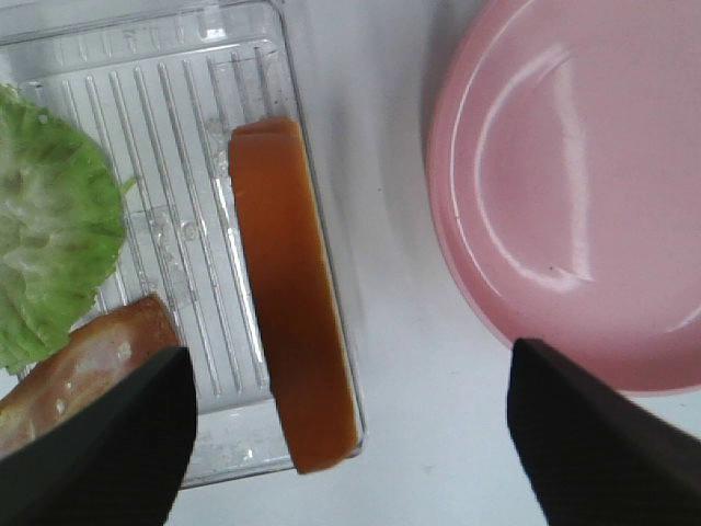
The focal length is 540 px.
Does the surface at <191, 53> or the surface at <500, 439> sit farther from the camera? surface at <500, 439>
How far is the surface at <664, 370> from where the picture was taken, in cm? Leave out the unit. 26.3
what depth is the surface at <437, 454> at
I need it in cm. Leave out the unit. 28.6
please estimate depth for the surface at <238, 66>
I need it in cm. Leave out the unit. 24.9
